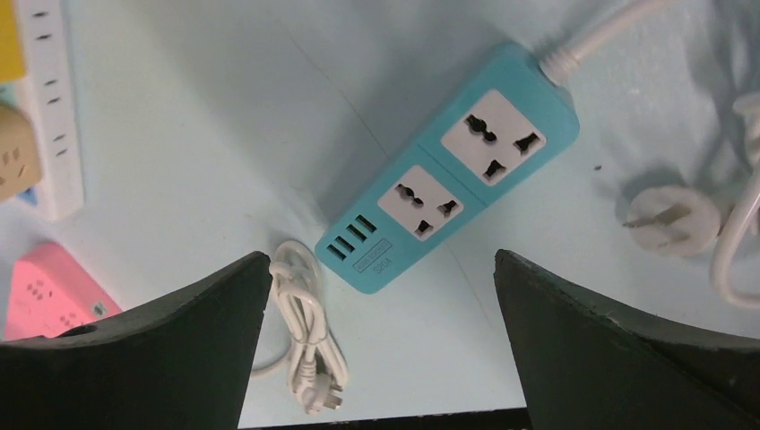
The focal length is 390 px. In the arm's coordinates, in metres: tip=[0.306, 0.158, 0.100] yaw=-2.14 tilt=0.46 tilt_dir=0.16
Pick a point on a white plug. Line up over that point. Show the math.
White plug: pixel (674, 214)
Where the gripper would land: (417, 193)
Error right in the picture ≈ 0.117 m
Error up in the picture ≈ 0.003 m
Picture right, in the arm's axes = (cos(yaw), sin(yaw)) = (cos(-2.14), sin(-2.14)) = (-0.539, -0.842)
Picture up, in the arm's axes = (-sin(yaw), cos(yaw)) = (0.842, -0.539)
Move = error right * picture right + error up * picture up = 0.117 * (-0.539, -0.842) + 0.003 * (0.842, -0.539) = (-0.061, -0.100) m
Goal = tip + move = (0.306, 0.158) + (-0.061, -0.100) = (0.245, 0.058) m
Distance to move = sqrt((-0.061)^2 + (-0.100)^2) = 0.117 m
Lined up before the move (within 0.02 m)? 0.117 >= 0.02, so no
